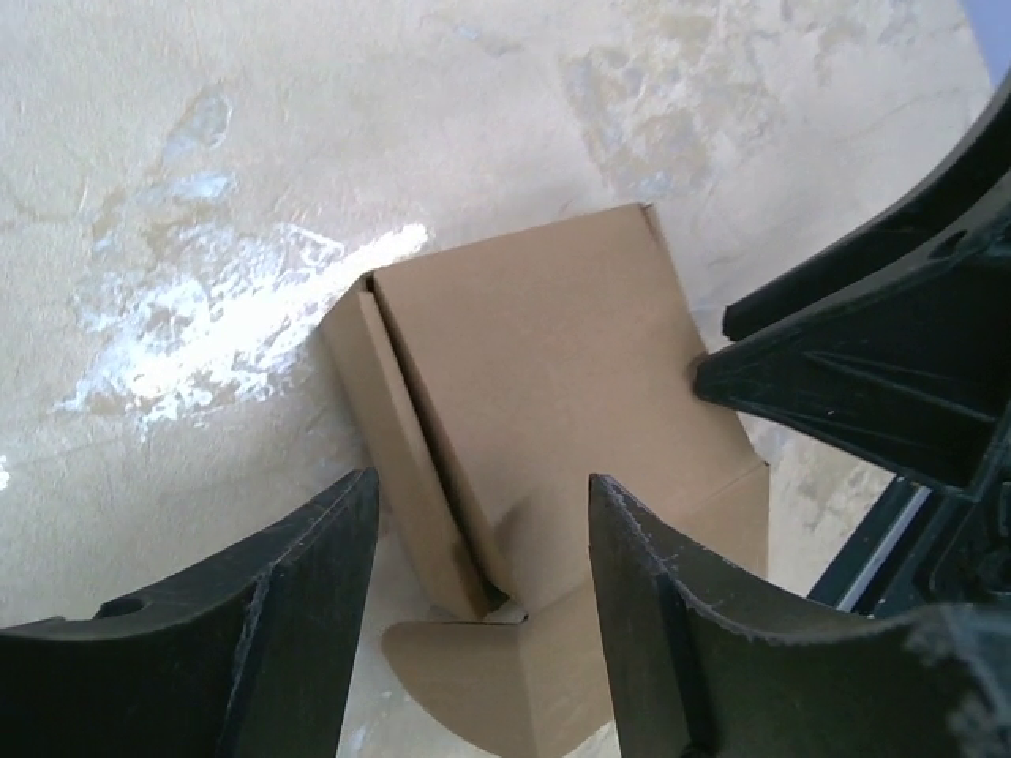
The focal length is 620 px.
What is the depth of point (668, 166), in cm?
30.7
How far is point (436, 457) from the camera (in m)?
0.171
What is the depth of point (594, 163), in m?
0.285
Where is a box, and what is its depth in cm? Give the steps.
Location: (514, 367)
Endpoints: (495, 239), (609, 694)
Size in the image = sqrt((609 - 495)^2 + (694 - 239)^2) = 469 px
True size ≈ 14.1 cm
Distance = focal length * true size / size in the image = 620 * 14.1 / 469 = 18.6 cm
